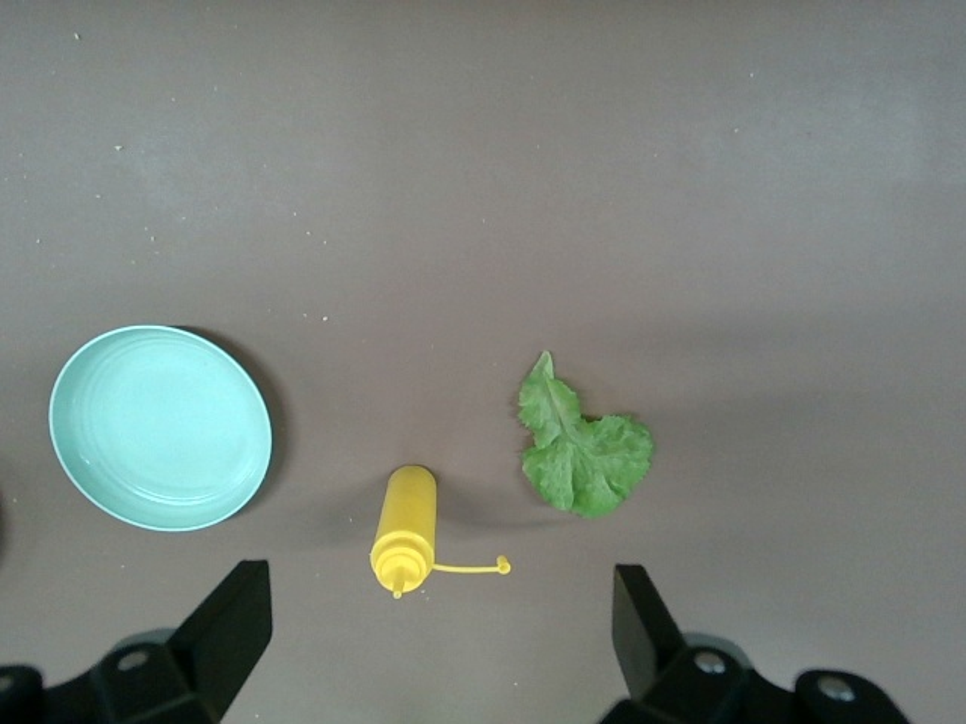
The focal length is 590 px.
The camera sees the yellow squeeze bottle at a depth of 43.2 centimeters.
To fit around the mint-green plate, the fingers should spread 20.0 centimeters.
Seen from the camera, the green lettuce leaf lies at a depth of 56.1 centimeters.
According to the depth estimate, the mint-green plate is 54.8 centimeters from the camera.
